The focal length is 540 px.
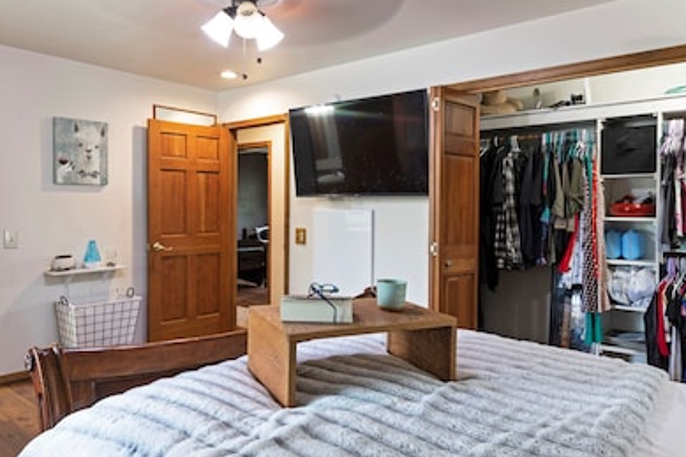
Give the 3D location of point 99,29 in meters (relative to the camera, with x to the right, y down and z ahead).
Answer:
(-1.43, -1.17, 3.08)

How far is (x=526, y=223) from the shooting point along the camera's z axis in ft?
12.5

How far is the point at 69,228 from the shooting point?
3881 millimetres

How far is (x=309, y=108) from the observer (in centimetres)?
393

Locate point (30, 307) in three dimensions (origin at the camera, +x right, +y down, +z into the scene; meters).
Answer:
(-2.16, 0.54, 3.70)

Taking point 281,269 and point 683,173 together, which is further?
point 281,269

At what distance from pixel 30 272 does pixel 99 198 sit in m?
0.71

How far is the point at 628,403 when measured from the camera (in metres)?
1.28

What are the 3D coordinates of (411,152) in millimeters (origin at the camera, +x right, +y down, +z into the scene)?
(445, -498, 3481)

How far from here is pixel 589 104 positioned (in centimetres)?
367

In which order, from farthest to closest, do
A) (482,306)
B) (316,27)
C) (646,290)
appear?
(482,306), (646,290), (316,27)

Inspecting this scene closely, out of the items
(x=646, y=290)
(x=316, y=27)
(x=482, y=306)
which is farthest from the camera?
(x=482, y=306)

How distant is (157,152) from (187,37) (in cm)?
121

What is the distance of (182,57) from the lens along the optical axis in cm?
367

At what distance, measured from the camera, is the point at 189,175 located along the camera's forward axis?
4448 mm

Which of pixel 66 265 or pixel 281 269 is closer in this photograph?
pixel 66 265

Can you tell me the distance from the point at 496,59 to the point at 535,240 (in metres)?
1.34

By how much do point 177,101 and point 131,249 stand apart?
1290 millimetres

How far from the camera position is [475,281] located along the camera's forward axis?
139 inches

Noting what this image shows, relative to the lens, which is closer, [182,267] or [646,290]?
[646,290]

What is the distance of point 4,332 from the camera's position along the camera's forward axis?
357 cm

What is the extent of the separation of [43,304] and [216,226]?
146cm

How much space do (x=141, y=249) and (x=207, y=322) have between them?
83 centimetres
